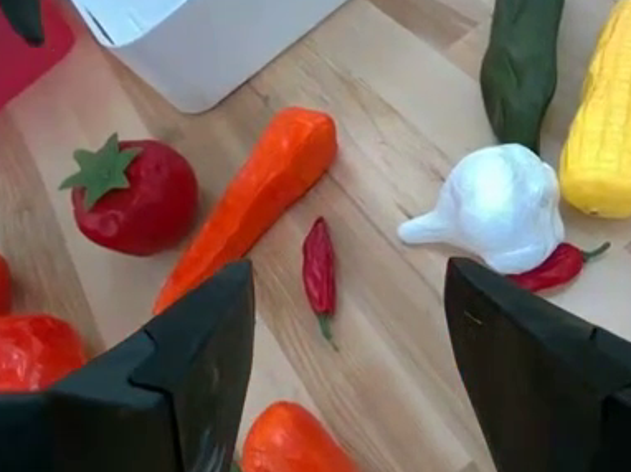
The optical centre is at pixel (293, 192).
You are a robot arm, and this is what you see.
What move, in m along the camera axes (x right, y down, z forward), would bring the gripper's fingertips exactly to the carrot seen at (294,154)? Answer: [-0.013, -0.040, 0.182]
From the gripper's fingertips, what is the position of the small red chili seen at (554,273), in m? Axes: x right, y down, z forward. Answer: [0.099, 0.016, 0.121]
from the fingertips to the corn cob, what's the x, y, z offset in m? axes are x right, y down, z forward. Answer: [0.123, -0.038, 0.117]
